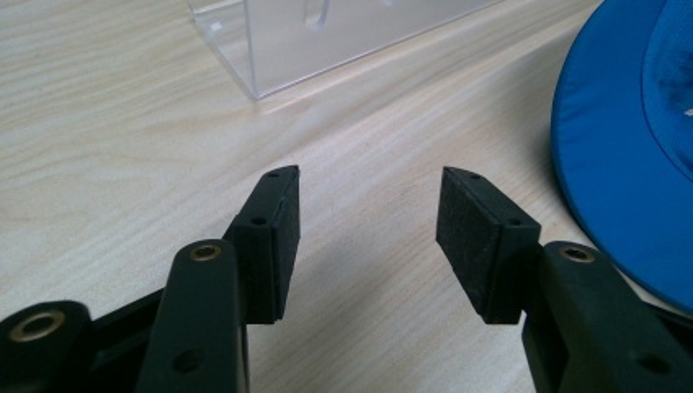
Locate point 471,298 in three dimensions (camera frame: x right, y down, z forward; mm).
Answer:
(31, 26, 89)

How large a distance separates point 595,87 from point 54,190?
0.724ft

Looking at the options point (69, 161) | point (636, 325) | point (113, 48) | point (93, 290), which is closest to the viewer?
point (636, 325)

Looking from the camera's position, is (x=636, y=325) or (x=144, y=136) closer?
(x=636, y=325)

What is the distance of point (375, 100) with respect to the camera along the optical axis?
0.171m

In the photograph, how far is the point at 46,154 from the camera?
13.6 cm

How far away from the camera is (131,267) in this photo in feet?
0.390

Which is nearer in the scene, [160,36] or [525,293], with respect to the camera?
[525,293]

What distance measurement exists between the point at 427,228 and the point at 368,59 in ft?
0.318

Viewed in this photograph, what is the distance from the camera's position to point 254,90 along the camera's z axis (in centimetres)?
15.6

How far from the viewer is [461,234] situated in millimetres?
94

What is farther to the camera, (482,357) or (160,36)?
(160,36)

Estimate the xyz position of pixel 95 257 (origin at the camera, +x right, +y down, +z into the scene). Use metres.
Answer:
(-0.085, 0.021, 0.119)

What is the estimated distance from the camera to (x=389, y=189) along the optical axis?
0.148 metres

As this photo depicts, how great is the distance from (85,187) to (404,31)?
16.4 centimetres

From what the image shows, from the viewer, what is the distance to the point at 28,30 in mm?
166

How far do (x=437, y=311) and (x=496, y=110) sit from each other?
0.110m

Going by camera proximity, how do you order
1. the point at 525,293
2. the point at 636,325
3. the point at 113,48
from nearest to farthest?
the point at 636,325 → the point at 525,293 → the point at 113,48

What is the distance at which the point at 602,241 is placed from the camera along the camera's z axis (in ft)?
0.480

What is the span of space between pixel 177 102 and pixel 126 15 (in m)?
0.066

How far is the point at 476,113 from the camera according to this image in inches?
6.93

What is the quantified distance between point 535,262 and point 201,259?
0.068 metres

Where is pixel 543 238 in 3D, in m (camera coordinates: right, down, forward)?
(0.080, 0.017, 0.144)
